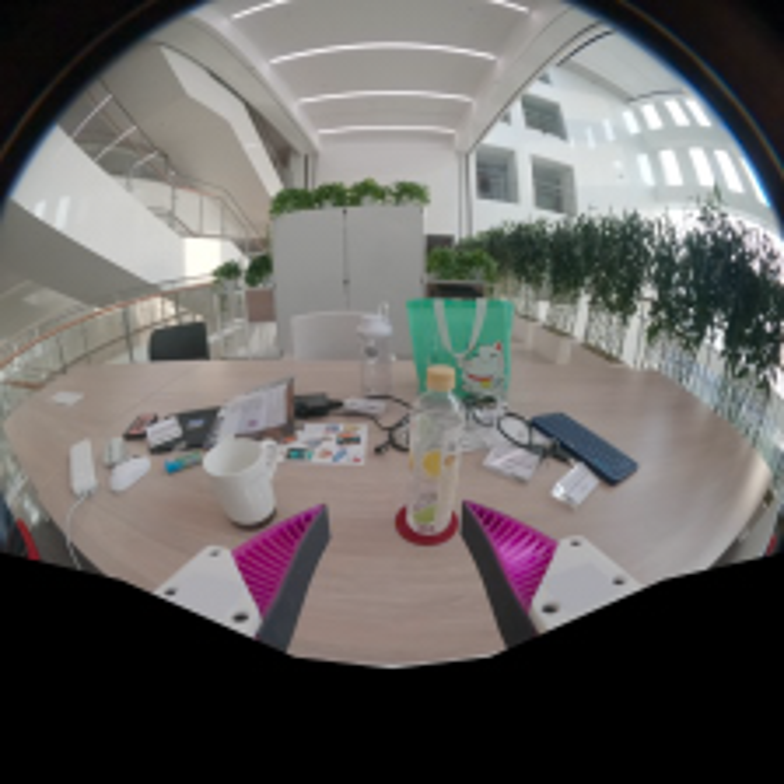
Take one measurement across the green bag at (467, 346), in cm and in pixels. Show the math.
Physical size ≈ 23.5 cm
Edges: (415, 343), (510, 349)
Apparent size = √((510 - 415)² + (349 - 343)²) = 95 px
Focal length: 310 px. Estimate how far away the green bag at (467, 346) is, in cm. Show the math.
Distance = focal length · physical size / apparent size = 310 · 23.5 / 95 = 76.7 cm
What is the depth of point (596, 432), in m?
0.601
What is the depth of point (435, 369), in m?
0.315
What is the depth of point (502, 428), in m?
0.590
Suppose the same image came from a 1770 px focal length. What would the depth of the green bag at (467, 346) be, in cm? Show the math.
Distance = focal length · physical size / apparent size = 1770 · 23.5 / 95 = 437.8 cm
